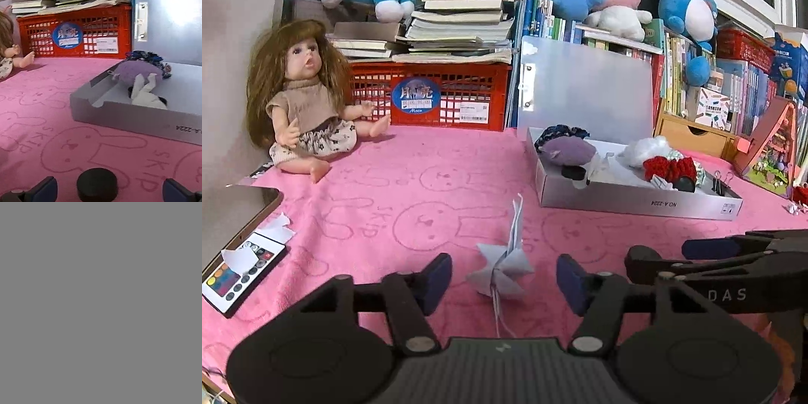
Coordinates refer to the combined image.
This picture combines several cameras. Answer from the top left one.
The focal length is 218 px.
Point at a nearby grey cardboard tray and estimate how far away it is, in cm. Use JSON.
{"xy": [196, 134], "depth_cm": 21.0}
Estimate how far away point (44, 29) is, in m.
0.594
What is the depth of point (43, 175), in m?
0.193
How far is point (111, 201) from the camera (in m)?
0.165
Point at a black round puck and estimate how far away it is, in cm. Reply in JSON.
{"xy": [97, 186], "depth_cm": 16.6}
